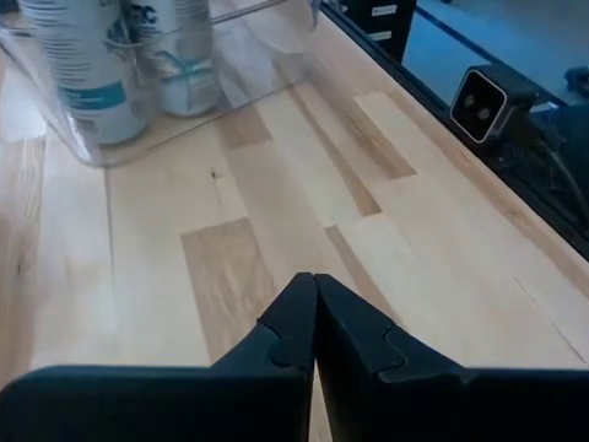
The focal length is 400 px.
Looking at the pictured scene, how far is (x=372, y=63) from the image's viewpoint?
0.417 metres

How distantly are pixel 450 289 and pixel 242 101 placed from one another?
0.240 meters

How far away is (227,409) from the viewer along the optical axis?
3.5 cm

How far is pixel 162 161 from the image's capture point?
0.303 metres

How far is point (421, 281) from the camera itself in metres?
0.238

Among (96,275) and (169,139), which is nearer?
(96,275)

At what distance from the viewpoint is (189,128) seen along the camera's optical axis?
33.2 centimetres

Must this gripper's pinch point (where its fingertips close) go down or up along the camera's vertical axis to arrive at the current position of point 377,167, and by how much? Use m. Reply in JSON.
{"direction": "up", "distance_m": 0.061}

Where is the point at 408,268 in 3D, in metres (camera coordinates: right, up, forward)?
(0.069, -0.029, 0.244)

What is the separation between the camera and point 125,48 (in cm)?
27.4

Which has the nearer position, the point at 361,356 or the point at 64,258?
the point at 361,356

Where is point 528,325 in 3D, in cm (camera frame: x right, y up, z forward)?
(12.8, -5.7, 22.1)

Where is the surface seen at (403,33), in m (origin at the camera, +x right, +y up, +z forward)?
(0.197, 0.342, 0.734)

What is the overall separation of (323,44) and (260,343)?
43.5cm

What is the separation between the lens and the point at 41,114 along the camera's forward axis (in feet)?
1.113

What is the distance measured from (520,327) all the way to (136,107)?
300mm

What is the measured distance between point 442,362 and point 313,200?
22.1 centimetres

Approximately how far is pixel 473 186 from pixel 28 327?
0.300 metres

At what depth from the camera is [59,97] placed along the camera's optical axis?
282mm

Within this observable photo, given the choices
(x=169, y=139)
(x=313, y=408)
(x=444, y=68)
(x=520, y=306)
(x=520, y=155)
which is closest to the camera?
(x=313, y=408)

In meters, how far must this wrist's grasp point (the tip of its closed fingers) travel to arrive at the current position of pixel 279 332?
0.040

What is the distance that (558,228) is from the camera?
0.878 ft

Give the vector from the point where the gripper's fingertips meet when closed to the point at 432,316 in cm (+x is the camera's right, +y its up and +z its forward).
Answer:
(7.1, -3.3, 11.3)

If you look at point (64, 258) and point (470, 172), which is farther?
point (470, 172)

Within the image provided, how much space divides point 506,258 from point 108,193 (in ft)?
0.884

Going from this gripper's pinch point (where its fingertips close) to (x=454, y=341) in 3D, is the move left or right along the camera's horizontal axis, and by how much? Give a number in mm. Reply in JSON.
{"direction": "right", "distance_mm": 79}

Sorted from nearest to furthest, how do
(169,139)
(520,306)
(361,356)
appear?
(361,356), (520,306), (169,139)
